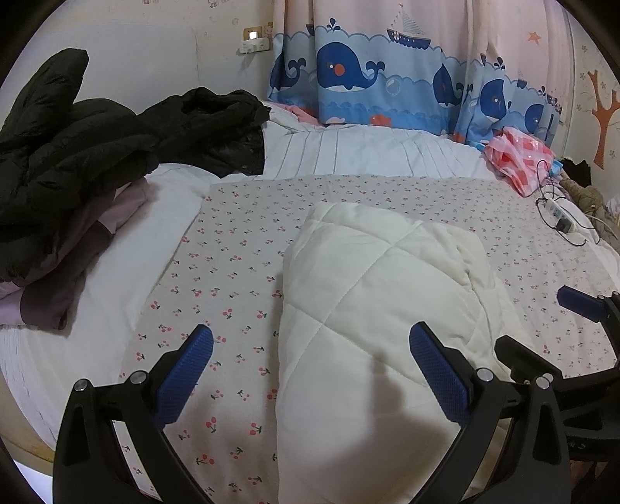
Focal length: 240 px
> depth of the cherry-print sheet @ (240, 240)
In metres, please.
0.411
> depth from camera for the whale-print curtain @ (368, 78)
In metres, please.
0.764
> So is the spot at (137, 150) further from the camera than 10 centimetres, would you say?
yes
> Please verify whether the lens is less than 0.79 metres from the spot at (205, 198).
yes
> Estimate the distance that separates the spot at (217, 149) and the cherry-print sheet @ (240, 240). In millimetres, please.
370
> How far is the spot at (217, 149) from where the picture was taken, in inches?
23.5
